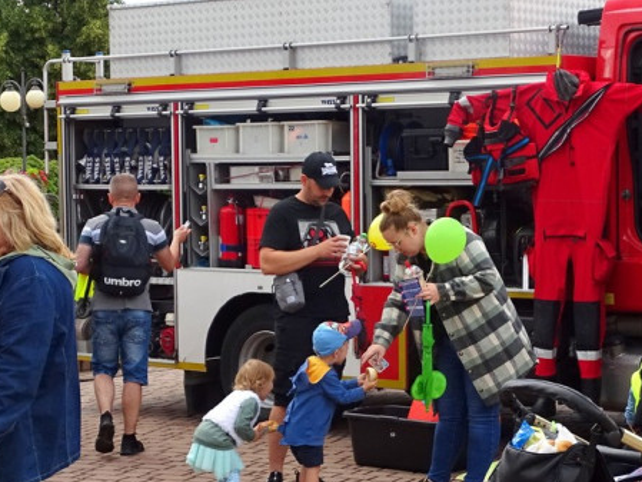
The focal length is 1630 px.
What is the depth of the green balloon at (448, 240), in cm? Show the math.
Edge pixels: (445, 216), (445, 264)
Actual size ≈ 25.6 cm
Size in the image = 264 - 216 = 48 px
Depth = focal length · actual size / size in the image = 1630 · 25.6 / 48 = 869.3 cm
